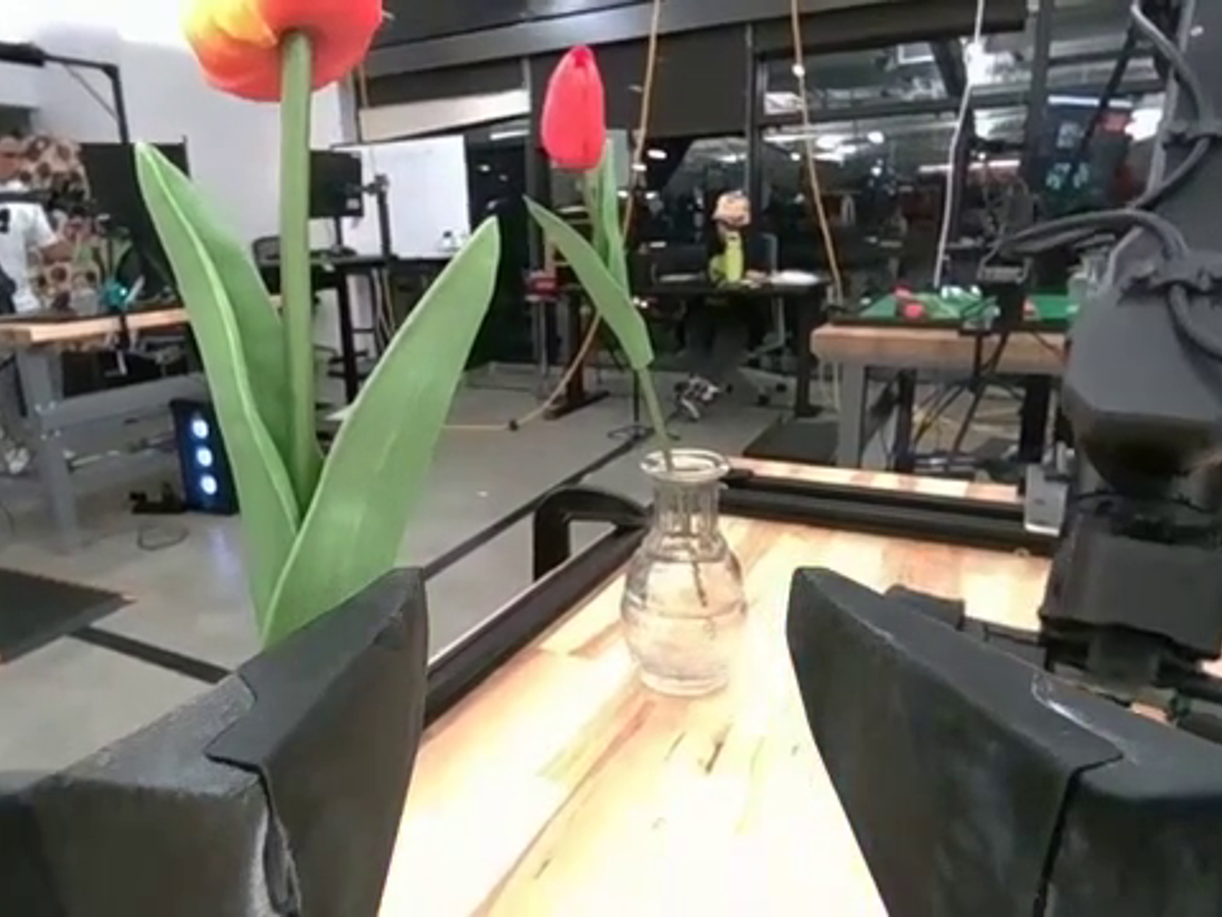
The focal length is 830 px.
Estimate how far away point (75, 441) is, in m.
3.213
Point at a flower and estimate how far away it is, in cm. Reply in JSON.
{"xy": [245, 52], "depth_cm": 12.5}
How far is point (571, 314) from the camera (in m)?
5.096
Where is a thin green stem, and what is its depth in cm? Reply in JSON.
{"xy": [296, 47], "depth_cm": 12.4}
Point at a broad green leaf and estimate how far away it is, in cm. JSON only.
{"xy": [347, 551], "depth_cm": 11.9}
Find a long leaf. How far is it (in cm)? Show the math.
Position in the image: (612, 304)
Opposite edges: (552, 212), (651, 361)
Span in pixels = √((651 − 552)² + (361 − 212)²) = 179 px
True span ≈ 9.1 cm
Depth = focal length × true span ÷ span in pixels = 830 × 9.1 ÷ 179 = 42.2 cm
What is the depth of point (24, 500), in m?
3.434
